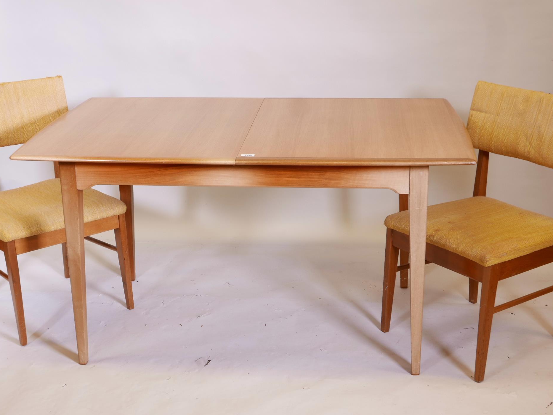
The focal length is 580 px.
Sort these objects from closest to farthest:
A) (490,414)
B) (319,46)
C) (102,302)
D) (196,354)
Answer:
1. (490,414)
2. (196,354)
3. (102,302)
4. (319,46)

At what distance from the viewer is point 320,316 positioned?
2.51m

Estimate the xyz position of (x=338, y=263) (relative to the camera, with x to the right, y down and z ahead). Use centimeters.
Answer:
(33, 29, 302)

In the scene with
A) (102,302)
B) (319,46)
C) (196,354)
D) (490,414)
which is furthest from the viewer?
(319,46)

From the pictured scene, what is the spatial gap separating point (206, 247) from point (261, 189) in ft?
1.55

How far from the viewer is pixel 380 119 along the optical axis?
221 cm

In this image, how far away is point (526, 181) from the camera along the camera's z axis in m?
3.23

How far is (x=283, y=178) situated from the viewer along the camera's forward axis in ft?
6.21

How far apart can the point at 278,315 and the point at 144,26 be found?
175 centimetres

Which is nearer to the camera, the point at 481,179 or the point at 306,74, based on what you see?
the point at 481,179

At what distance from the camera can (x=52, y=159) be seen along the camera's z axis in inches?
73.2

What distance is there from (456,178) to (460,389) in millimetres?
1510

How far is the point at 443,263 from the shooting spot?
212 cm

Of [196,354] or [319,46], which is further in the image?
[319,46]

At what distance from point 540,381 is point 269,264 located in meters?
1.40

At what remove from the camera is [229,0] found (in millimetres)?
3074

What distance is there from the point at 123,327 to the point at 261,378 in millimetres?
687

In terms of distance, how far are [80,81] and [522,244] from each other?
8.12 ft

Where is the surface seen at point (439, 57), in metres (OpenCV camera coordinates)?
(0.86, -0.79, 3.06)

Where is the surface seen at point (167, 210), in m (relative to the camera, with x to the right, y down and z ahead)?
(-0.65, 0.02, 3.45)

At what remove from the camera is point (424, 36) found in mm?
3037

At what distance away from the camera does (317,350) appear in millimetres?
2258

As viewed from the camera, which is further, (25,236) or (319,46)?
(319,46)
